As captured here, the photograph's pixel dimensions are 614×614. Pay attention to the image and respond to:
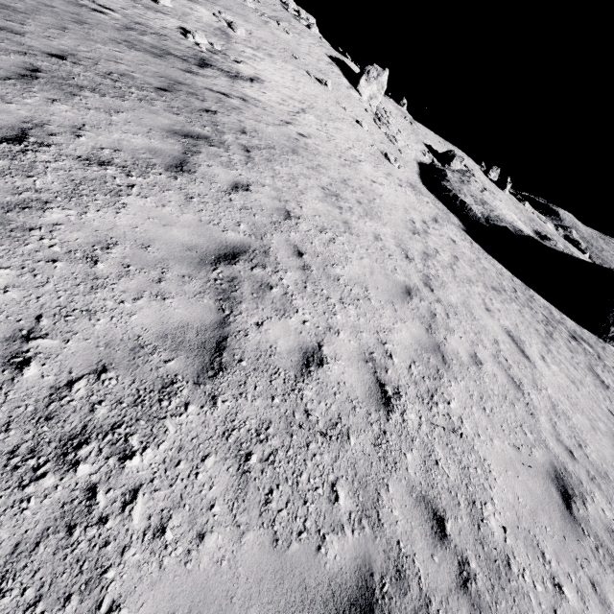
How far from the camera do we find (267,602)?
1994 millimetres

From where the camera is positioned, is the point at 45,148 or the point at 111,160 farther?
the point at 111,160

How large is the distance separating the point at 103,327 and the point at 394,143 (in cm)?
3194

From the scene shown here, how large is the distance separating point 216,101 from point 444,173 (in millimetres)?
27074

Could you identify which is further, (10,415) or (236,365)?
(236,365)

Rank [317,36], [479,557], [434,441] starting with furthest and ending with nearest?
[317,36] → [434,441] → [479,557]

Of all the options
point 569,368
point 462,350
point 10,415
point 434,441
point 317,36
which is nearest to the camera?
point 10,415

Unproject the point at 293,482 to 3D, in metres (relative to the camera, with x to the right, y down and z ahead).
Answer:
(-0.12, 1.49, 2.62)

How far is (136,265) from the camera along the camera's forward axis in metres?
3.50

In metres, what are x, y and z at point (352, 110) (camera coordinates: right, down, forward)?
(3.88, -16.72, 26.16)

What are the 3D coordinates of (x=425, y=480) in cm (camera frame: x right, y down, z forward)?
(126, 184, 326)

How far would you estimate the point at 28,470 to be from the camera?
193cm

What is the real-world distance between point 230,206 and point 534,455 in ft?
20.9

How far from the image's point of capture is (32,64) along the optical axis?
18.5 feet

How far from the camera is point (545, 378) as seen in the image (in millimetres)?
7520

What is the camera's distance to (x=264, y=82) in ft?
54.9

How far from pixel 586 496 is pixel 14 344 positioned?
7.26 metres

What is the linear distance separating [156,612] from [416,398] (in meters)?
3.45

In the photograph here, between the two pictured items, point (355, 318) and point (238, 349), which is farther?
point (355, 318)

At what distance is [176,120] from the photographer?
23.0 feet

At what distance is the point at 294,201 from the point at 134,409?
572 cm

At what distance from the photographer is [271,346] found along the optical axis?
3.58m

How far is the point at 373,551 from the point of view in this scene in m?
2.51
